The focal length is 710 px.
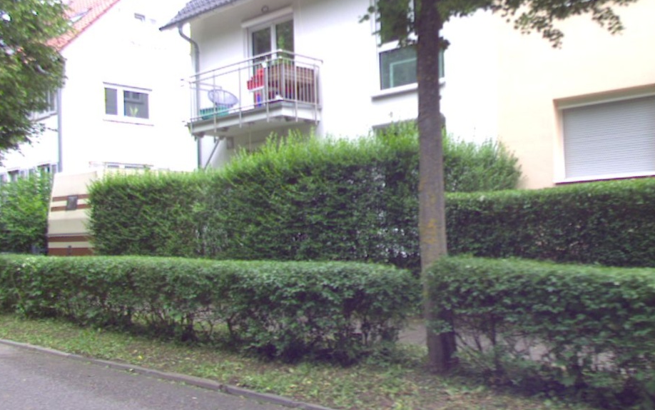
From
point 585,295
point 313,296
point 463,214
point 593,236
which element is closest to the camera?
point 585,295

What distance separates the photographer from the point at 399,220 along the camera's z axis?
34.4 ft

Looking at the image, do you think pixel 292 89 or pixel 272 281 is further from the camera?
pixel 292 89

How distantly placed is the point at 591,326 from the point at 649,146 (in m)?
7.01

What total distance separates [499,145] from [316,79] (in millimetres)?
5065

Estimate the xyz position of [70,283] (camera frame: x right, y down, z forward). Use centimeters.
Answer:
(-353, 106, 1009)

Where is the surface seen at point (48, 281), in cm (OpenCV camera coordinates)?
(-404, 109, 1068)

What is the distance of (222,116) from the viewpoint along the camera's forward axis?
16.3m

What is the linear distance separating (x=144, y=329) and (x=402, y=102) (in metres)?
6.95

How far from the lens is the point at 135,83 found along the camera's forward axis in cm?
2620

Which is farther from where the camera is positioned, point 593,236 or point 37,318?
point 37,318

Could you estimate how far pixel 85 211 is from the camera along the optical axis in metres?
18.0

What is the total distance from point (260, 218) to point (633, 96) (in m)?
6.49

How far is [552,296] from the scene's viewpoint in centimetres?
505

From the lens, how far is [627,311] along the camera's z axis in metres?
4.63

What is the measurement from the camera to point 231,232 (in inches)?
517

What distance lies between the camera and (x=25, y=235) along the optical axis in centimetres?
1932

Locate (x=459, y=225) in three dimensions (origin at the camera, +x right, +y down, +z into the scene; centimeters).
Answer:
(183, 27, 970)

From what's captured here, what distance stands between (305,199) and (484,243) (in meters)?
3.20

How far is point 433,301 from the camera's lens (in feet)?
19.7

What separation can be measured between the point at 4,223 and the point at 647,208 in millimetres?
17032

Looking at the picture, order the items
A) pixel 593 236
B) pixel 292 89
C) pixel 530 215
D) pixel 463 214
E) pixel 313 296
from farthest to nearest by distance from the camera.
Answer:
pixel 292 89
pixel 463 214
pixel 530 215
pixel 593 236
pixel 313 296

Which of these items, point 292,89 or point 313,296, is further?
point 292,89
